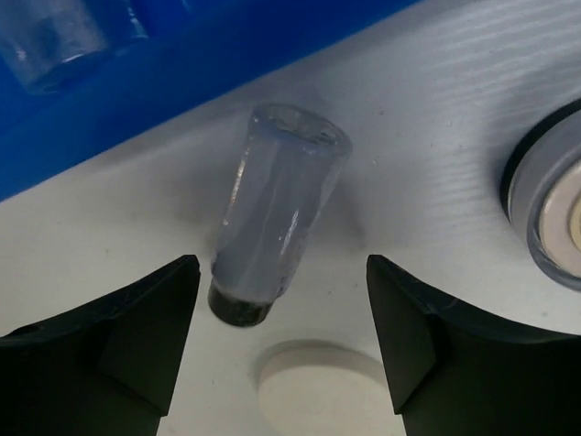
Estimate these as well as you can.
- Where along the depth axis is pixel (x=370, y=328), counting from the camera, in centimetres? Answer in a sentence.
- Pixel (x=370, y=328) is at a depth of 17.9 centimetres.
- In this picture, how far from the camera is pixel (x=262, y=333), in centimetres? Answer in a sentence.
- Pixel (x=262, y=333) is at a depth of 19.8 centimetres.
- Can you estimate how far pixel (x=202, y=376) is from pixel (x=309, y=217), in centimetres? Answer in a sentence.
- The straight-line distance between pixel (x=309, y=217) and pixel (x=202, y=376) is 16.0 centimetres.
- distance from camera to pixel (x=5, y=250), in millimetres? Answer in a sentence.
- Pixel (x=5, y=250) appears at a camera distance of 208 millimetres.
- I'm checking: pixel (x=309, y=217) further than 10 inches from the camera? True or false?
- false
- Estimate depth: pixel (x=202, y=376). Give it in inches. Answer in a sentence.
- The estimated depth of pixel (x=202, y=376) from the camera is 9.1 inches.
